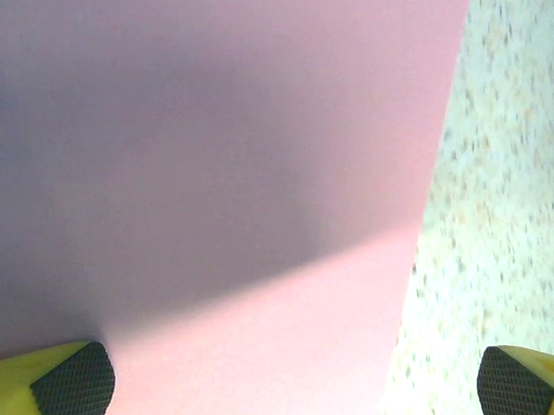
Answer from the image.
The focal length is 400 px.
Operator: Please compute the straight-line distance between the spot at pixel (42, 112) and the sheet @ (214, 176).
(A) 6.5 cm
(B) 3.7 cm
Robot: B
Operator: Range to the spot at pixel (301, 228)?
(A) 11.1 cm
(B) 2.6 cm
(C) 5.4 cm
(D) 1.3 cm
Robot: A
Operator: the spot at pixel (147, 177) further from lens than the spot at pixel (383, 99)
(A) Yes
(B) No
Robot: B
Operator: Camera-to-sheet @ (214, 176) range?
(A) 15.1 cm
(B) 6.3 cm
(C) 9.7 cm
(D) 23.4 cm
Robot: C
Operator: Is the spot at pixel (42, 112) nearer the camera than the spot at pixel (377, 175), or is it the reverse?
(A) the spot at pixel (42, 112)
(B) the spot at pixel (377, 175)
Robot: A
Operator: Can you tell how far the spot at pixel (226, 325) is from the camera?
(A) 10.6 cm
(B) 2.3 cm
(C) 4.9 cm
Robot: A
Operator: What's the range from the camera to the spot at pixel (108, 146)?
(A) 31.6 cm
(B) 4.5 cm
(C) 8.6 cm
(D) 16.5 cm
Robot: C
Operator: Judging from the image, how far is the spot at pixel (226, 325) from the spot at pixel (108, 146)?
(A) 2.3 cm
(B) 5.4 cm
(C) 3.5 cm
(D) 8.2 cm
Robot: B
